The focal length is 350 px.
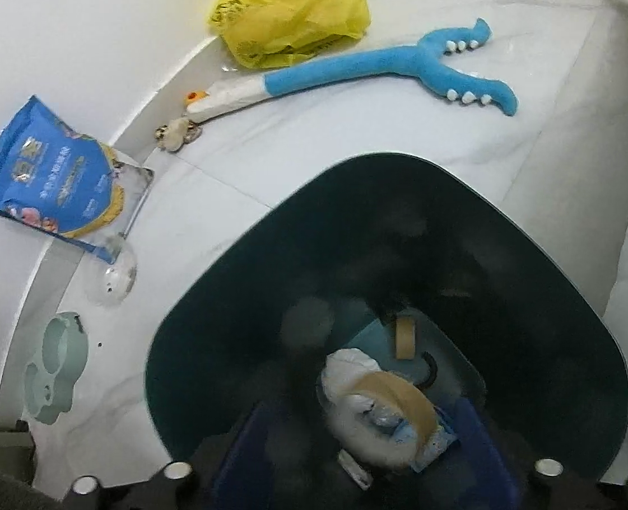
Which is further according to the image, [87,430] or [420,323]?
[87,430]

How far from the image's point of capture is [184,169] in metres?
0.657

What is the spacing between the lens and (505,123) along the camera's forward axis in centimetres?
48.9

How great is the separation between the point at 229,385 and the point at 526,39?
0.861 metres

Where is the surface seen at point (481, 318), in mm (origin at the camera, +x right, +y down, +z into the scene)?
(142, 52, 265)

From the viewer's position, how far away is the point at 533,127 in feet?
1.549

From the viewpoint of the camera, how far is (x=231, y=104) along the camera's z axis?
2.147ft

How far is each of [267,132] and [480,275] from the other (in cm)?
51.9

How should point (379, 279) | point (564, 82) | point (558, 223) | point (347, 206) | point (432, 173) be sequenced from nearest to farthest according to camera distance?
point (432, 173) < point (347, 206) < point (379, 279) < point (558, 223) < point (564, 82)

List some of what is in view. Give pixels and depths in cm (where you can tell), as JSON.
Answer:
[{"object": "bin", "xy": [560, 336], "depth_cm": 15.4}, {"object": "tape roll", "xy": [398, 397]}]

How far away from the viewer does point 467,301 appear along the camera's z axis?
0.867 ft

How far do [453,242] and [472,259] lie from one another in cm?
1.7

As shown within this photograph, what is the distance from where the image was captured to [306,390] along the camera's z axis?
1.296 ft

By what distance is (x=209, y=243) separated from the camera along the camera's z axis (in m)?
0.564

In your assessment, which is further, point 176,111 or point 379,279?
point 176,111

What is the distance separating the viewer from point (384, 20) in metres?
0.685

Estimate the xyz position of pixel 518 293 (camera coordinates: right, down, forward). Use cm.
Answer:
(11.9, 2.0, 17.6)

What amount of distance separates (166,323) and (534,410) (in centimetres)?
26.8
